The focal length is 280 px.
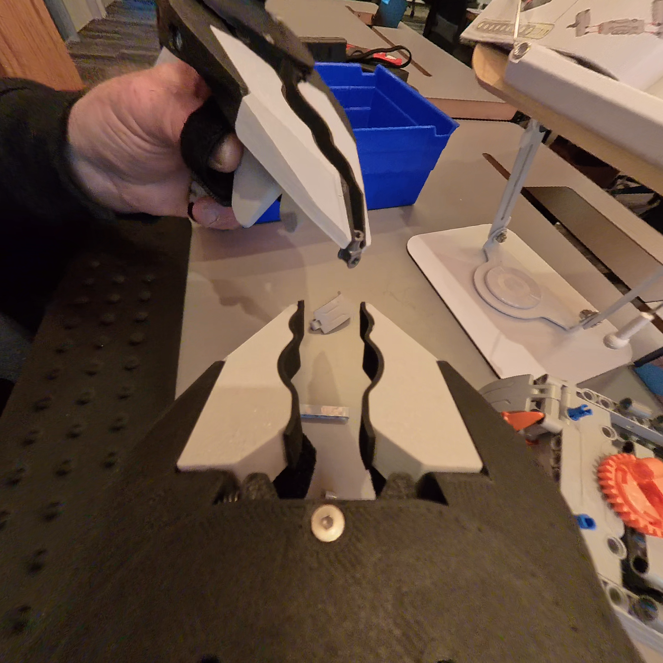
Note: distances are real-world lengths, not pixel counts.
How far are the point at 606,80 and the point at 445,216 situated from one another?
230 millimetres

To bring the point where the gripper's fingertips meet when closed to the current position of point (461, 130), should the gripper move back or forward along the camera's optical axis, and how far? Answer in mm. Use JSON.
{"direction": "forward", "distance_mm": 428}

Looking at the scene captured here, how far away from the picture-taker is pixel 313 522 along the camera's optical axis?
0.05 metres

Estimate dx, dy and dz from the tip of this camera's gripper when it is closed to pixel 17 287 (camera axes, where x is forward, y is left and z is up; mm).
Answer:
(76, 258, 21)

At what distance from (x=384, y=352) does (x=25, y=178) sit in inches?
10.10

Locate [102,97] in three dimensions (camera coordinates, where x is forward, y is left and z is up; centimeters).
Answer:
(14.9, 12.2, 12.5)

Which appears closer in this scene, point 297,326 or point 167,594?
point 167,594

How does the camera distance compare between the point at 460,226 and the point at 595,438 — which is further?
the point at 460,226

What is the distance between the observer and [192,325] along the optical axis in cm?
25.2

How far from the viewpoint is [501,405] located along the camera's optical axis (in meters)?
0.16

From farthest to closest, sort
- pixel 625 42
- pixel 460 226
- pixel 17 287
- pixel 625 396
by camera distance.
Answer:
pixel 460 226 > pixel 625 396 > pixel 17 287 > pixel 625 42

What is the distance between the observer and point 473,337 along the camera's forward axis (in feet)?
0.90

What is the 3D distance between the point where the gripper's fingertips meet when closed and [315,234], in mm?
216

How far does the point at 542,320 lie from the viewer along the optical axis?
29.6 cm

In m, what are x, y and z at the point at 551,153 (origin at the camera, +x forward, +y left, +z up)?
(0.565, -0.446, 0.362)

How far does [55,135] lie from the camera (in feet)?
0.55

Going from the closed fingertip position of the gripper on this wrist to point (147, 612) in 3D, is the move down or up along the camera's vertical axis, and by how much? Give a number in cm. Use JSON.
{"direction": "down", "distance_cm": 5.5}

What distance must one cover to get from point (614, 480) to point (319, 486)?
153 millimetres

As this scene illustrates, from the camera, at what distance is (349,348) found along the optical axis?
0.839 ft

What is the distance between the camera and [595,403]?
0.453 feet

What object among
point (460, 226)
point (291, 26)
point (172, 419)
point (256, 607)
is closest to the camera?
point (256, 607)

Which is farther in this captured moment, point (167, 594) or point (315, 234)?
point (315, 234)

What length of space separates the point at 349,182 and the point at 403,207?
31.1cm

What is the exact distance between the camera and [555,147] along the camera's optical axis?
1.83 metres

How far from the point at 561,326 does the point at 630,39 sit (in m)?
0.22

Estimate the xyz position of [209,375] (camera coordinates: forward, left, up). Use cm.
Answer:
(8.6, 3.8, -1.4)

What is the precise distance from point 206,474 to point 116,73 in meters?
3.85
